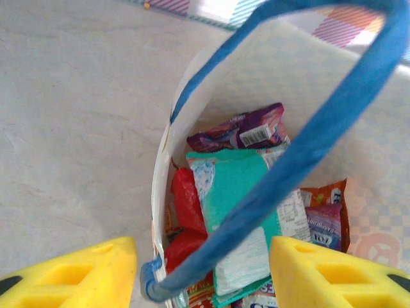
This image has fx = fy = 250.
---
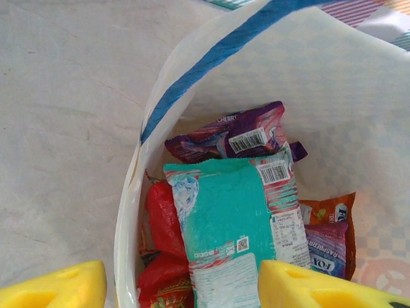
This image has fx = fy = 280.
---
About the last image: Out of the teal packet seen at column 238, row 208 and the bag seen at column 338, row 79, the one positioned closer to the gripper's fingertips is the teal packet.
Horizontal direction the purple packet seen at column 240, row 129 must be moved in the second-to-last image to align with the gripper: left.
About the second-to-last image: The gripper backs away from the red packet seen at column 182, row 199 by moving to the right.
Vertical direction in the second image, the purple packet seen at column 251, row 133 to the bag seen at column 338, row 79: up.
